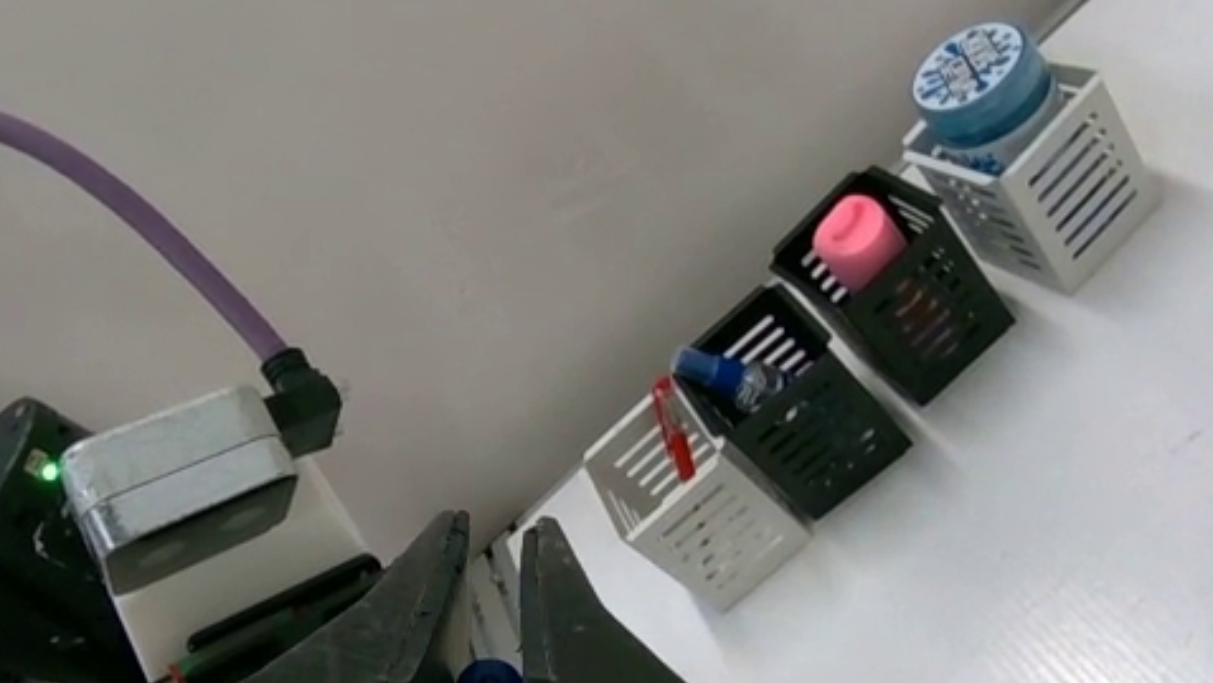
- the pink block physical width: 4.0 cm.
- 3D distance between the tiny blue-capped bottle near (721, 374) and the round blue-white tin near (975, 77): 20.7 cm.
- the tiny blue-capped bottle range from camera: 59.0 cm.
